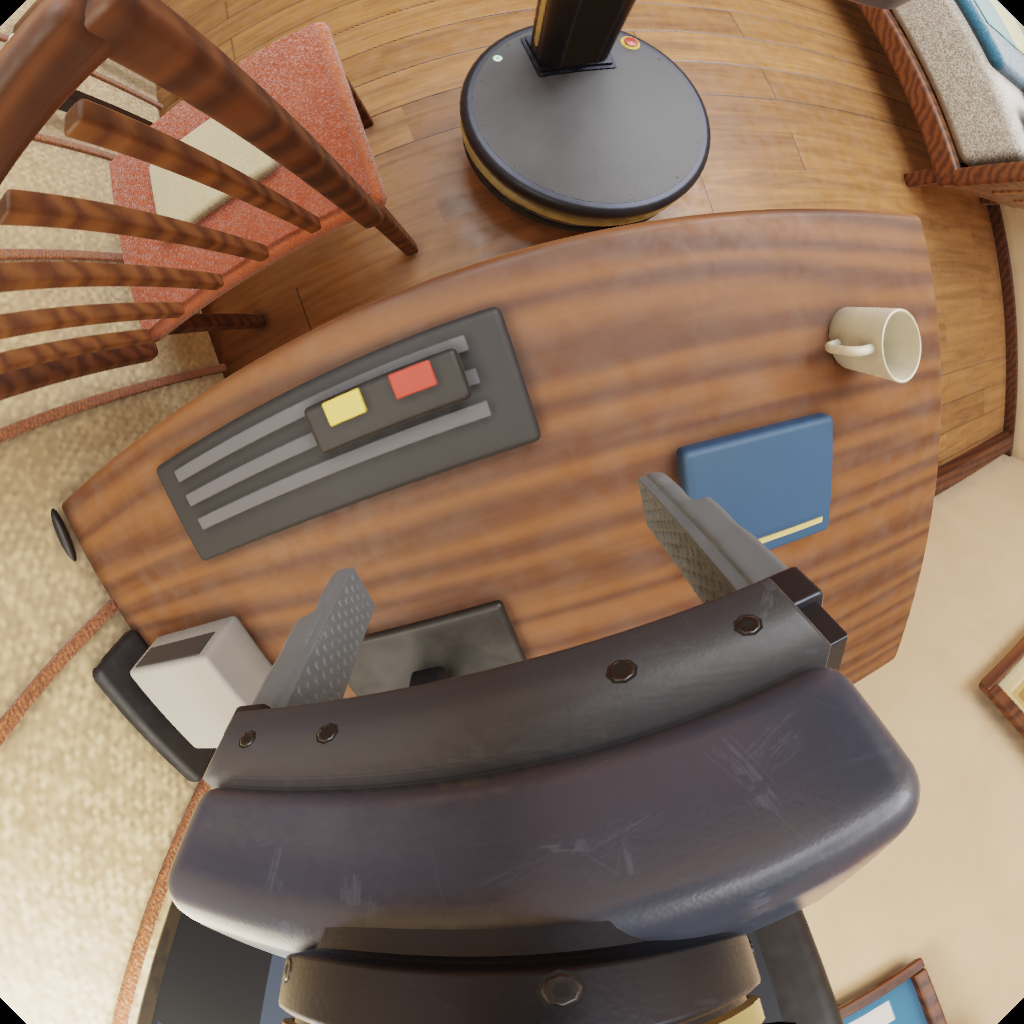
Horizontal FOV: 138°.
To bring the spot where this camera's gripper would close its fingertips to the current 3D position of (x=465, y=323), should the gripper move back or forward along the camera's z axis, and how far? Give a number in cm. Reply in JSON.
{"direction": "forward", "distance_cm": 20.9}

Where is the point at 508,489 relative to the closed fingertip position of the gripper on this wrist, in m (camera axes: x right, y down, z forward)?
(0.002, -0.037, 0.295)

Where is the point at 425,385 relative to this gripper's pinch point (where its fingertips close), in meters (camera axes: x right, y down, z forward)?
(-0.071, -0.124, 0.204)

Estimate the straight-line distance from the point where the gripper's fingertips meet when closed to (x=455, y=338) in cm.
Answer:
27.5

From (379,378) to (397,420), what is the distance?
0.043 meters

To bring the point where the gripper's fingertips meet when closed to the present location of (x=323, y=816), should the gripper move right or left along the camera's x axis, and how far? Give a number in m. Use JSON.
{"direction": "left", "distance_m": 0.021}

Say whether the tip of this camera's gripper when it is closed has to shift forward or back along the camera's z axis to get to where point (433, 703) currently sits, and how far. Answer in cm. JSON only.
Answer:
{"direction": "back", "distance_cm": 9.2}

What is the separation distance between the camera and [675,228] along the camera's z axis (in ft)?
1.130

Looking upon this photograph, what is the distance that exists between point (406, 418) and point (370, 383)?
0.047 meters

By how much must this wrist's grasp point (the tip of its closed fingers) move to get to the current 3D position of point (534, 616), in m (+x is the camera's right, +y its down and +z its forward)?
(0.033, 0.118, 0.364)

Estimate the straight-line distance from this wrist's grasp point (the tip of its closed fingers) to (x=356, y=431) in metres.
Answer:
0.276

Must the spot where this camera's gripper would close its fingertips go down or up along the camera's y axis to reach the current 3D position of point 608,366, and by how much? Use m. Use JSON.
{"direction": "up", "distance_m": 0.159}

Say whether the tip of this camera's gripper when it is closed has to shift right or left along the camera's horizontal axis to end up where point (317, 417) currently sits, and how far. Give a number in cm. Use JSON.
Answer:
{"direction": "left", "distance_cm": 17.9}

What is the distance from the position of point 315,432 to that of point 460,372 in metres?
0.151

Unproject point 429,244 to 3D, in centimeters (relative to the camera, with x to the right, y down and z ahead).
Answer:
(-21.7, -70.3, 95.3)

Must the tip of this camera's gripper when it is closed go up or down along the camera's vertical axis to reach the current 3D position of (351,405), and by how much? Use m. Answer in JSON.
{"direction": "up", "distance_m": 0.110}

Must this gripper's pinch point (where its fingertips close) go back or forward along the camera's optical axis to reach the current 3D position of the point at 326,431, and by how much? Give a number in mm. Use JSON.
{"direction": "forward", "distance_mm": 219}

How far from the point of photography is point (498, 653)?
0.523 m

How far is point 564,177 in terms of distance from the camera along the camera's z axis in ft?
2.273

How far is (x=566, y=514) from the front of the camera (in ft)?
1.528
